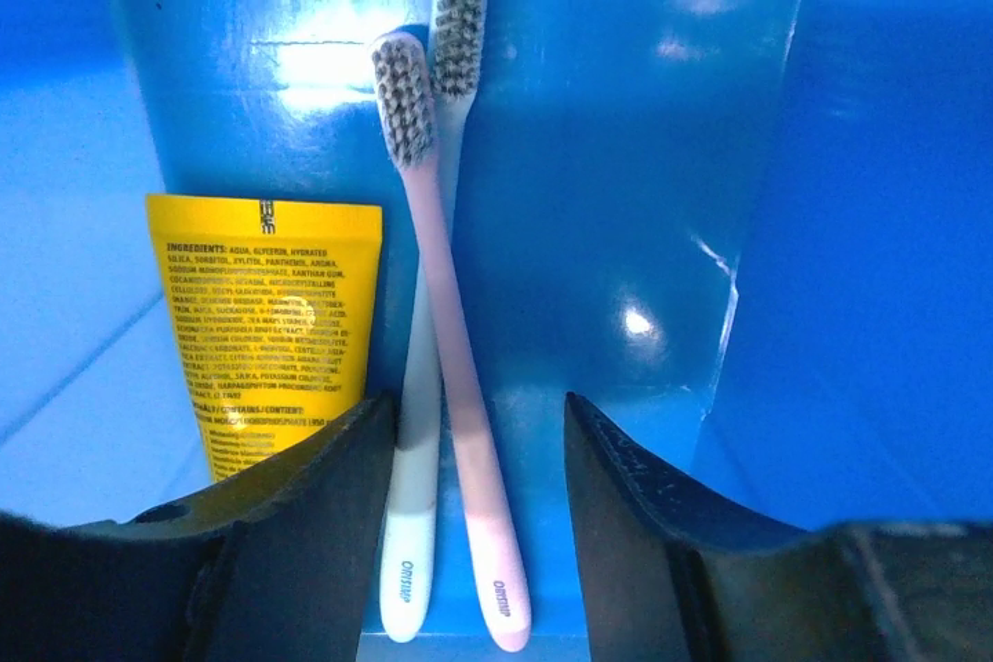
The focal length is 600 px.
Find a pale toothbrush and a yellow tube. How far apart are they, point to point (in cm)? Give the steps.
Pale toothbrush: pixel (415, 442), depth ≈ 14.8 cm
Yellow tube: pixel (271, 331), depth ≈ 12.7 cm
Difference across the image ≈ 3.9 cm
Depth difference = 14.8 - 12.7 = 2.1 cm
Total distance = sqrt(difference across the image^2 + depth difference^2) = sqrt(3.9^2 + 2.1^2) = 4.4 cm
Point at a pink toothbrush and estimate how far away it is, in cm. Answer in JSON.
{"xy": [459, 373], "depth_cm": 13.8}
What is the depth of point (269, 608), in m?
0.069
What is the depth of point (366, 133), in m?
0.119
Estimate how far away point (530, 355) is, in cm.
14.6
